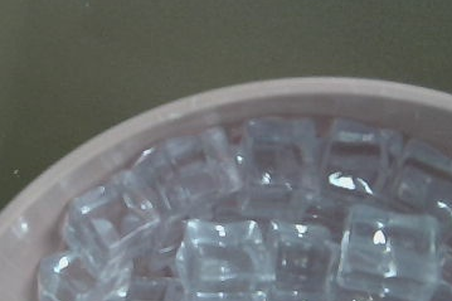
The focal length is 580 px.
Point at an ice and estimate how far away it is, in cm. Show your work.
Location: (389, 249)
Edge pixels: (341, 244), (438, 261)
Size in the image = √((438 - 341)² + (261 - 244)²) = 98 px
Physical size ≈ 2.7 cm
Depth = focal length × physical size / size in the image = 580 × 2.7 / 98 = 16.0 cm
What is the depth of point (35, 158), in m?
0.235
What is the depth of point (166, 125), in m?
0.140
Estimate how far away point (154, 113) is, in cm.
12.8
